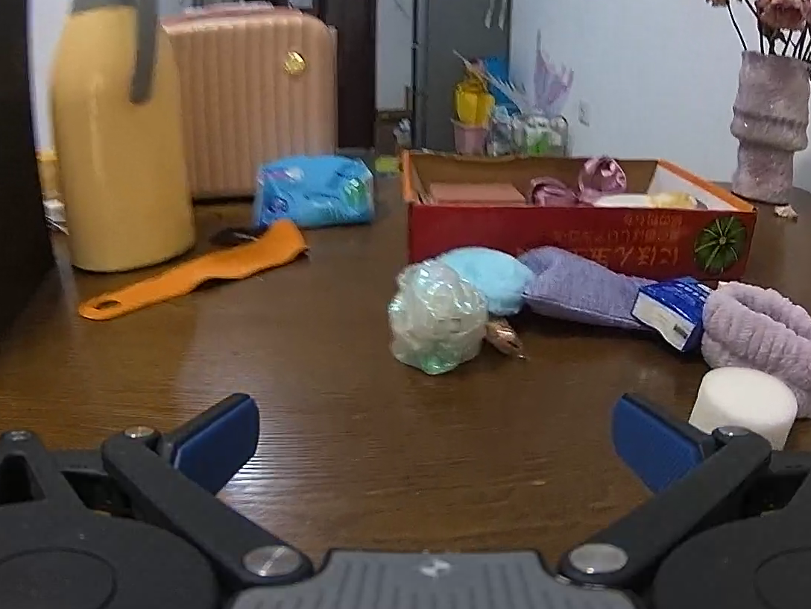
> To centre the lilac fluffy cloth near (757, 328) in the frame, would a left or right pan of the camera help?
right
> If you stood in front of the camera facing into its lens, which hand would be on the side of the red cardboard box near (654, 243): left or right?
left
